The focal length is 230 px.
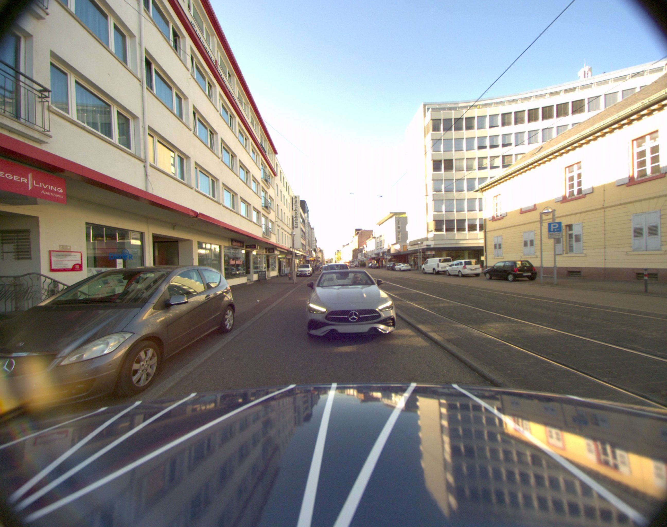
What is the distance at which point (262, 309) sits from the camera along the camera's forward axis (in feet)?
29.1

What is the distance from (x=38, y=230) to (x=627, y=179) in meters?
24.3

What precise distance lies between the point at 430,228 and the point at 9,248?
41521 mm

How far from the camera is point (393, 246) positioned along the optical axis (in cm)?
6186

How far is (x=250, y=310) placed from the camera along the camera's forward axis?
8.76 meters

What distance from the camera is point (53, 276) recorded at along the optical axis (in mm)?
5489

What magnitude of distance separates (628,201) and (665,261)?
139 inches

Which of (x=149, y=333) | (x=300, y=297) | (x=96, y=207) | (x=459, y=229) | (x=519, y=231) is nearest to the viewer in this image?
(x=149, y=333)

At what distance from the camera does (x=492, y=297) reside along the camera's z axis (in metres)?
9.84

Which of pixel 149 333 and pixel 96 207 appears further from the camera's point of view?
pixel 96 207

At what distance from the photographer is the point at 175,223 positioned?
29.7 feet

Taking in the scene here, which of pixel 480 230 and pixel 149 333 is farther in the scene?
pixel 480 230

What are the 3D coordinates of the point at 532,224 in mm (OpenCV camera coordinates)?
(16020, -3390, 18962)

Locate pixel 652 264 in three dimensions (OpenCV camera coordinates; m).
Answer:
(16.27, -0.06, 12.01)

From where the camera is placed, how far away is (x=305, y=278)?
90.9 ft

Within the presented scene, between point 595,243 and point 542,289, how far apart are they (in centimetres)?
610

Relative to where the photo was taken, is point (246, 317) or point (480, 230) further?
point (480, 230)

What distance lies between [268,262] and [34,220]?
21.0m

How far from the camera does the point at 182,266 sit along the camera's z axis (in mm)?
11167

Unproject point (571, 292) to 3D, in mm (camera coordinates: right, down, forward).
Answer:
(11506, 1263, 11386)

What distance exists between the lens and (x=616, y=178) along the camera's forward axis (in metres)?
13.3

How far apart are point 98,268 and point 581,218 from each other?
25.7m

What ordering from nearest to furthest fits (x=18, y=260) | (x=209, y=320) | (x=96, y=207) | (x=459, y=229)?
(x=209, y=320)
(x=18, y=260)
(x=96, y=207)
(x=459, y=229)
